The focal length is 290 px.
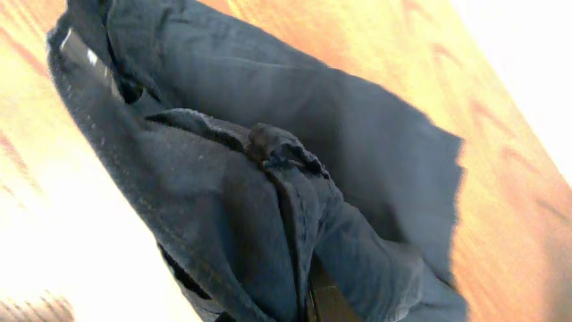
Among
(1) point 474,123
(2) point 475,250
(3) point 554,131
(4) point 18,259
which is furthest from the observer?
(3) point 554,131

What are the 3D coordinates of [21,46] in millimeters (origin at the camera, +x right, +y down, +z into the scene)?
(-238, -102, 256)

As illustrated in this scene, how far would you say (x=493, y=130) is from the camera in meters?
0.467

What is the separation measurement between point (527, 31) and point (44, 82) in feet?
2.034

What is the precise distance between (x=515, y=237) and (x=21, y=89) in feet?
2.128

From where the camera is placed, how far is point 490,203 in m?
0.441

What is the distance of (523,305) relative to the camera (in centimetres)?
43.6

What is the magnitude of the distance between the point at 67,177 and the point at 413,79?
43.4 centimetres

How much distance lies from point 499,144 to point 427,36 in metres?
0.210

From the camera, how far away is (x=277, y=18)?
1.166 feet

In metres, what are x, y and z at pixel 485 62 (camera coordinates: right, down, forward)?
(0.332, -0.168, 0.483)

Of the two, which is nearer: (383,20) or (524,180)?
(383,20)

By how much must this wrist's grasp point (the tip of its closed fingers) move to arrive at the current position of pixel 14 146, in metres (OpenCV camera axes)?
(-0.232, -0.047, 0.149)

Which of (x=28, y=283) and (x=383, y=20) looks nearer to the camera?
(x=28, y=283)

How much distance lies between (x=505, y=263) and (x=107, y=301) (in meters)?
0.521

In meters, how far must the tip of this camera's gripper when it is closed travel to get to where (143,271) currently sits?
0.226

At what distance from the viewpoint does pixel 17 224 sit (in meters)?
0.238

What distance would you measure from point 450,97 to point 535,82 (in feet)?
0.512

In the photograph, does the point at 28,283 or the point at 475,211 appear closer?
the point at 28,283

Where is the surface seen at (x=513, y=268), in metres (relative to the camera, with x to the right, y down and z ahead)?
(0.345, 0.164, 0.439)

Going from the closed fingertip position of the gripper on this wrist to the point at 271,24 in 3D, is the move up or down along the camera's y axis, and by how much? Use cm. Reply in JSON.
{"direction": "up", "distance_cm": 20.0}

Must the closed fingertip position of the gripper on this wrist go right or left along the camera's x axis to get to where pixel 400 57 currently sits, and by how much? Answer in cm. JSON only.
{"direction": "right", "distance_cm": 16.4}

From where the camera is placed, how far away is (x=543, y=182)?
1.620ft

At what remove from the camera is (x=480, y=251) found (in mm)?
420

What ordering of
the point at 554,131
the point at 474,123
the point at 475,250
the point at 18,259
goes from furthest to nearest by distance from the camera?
the point at 554,131, the point at 474,123, the point at 475,250, the point at 18,259

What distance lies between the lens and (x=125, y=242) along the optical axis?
26.4 cm

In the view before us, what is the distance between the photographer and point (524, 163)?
0.483 m
